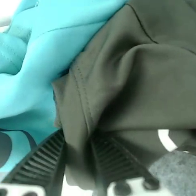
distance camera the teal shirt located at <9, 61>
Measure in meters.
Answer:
0.121 meters
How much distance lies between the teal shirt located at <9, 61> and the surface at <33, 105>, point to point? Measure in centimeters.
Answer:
3.3 centimeters
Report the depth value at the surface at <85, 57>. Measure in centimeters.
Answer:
11.3 centimeters
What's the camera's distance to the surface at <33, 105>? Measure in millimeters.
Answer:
126 millimeters
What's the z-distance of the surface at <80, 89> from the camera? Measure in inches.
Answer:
4.4 inches
